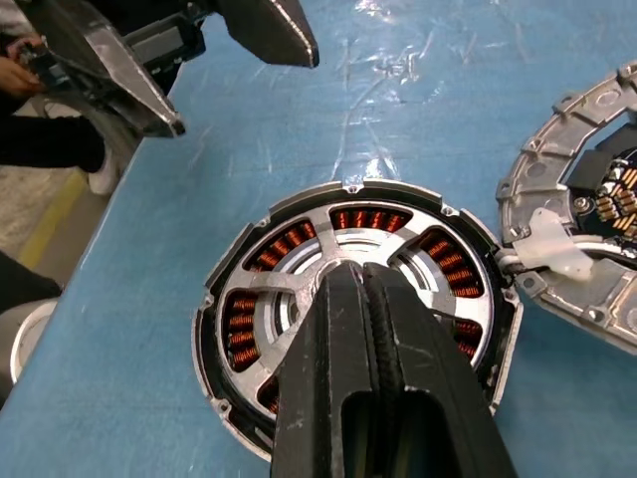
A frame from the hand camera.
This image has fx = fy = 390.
1. Need depth of pixel (464, 112) from the camera. Reply in plain English.
The distance between the camera and pixel (464, 112) comes out to 21.2 centimeters.
2. For this image, is the camera closer to pixel (576, 322) or not, when compared with pixel (603, 365)? True or false?
true
3. Estimate the camera's range to pixel (334, 97). Reply in plain English.
The depth of pixel (334, 97) is 24.1 centimeters.
4. What is the direct line distance between pixel (334, 97) and pixel (327, 94)? Reply in plain English.
In the real scene, pixel (334, 97) and pixel (327, 94) are separated by 0.6 centimeters, point to point.
5. camera distance: pixel (119, 294) less than pixel (327, 94)? True or false?
true
